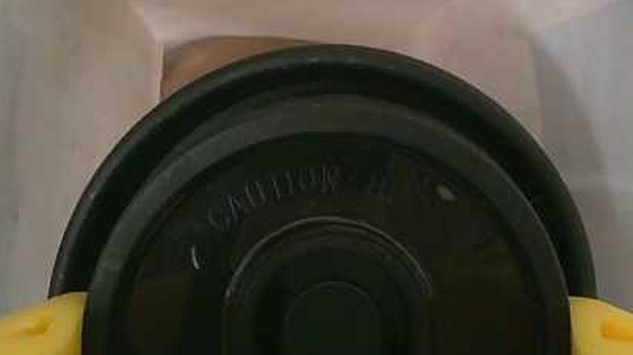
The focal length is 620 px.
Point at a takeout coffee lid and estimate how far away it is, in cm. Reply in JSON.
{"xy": [328, 251], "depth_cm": 8.2}
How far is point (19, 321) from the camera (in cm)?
8.2
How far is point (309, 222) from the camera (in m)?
0.083
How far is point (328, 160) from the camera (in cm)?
8.3
